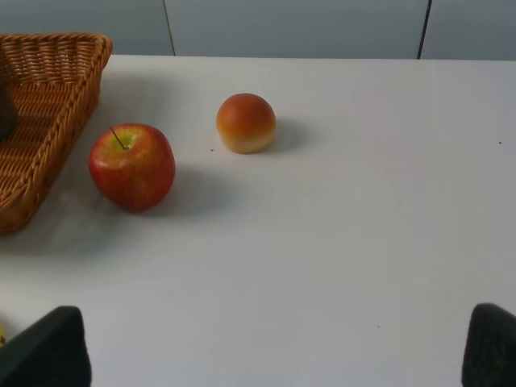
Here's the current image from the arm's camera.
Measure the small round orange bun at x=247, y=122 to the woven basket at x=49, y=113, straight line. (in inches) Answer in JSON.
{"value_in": 9.8}
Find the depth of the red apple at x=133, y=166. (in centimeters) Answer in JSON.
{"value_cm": 44.5}
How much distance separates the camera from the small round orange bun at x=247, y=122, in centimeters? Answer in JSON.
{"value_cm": 51.6}
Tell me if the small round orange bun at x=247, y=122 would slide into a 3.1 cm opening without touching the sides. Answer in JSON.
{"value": false}
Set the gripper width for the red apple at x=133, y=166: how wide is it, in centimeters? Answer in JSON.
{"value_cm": 8.3}
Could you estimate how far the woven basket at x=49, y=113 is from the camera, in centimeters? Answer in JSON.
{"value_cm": 58.7}
